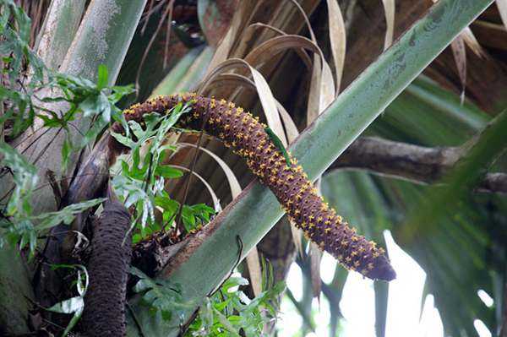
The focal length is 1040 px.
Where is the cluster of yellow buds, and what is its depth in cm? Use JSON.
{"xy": [275, 179], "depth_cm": 218.3}
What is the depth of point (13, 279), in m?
2.00
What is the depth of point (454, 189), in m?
1.19
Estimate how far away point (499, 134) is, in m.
1.21
